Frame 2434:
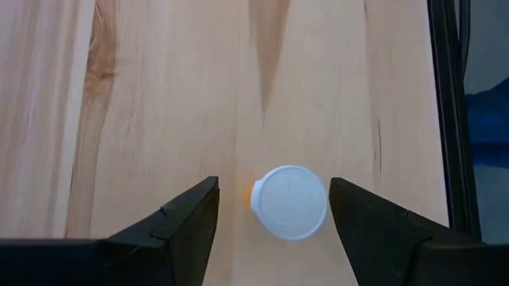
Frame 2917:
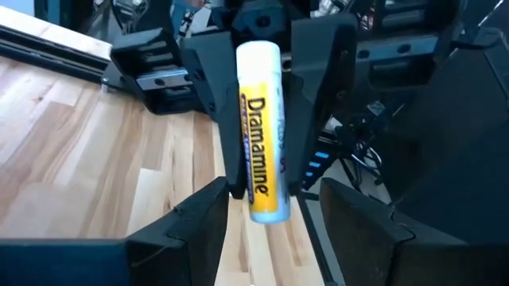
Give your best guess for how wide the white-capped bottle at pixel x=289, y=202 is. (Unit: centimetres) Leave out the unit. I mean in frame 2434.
2.6

